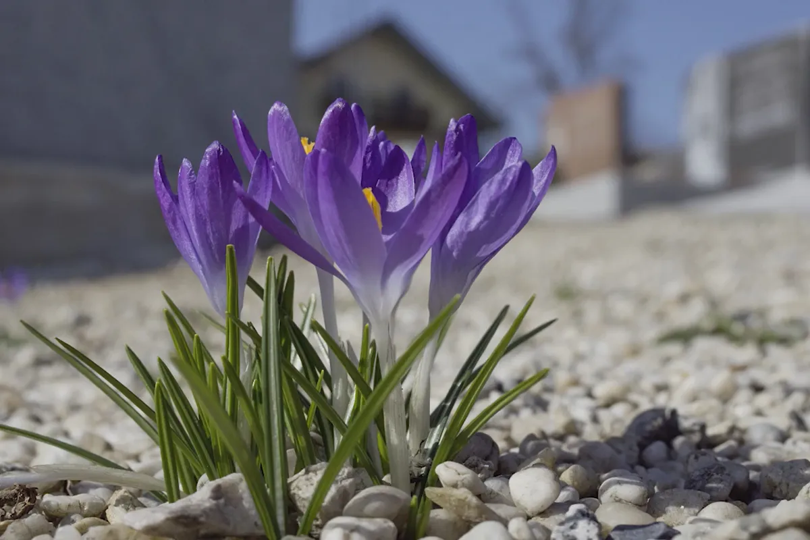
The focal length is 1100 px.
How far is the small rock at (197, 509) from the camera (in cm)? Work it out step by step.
Edge pixels: (123, 523), (245, 481)
Actual size ≈ 2.9 cm
Apparent size = √((245 − 123)² + (523 − 481)²) = 129 px
Depth = focal length × actual size / apparent size = 1100 × 2.9 / 129 = 24.7 cm
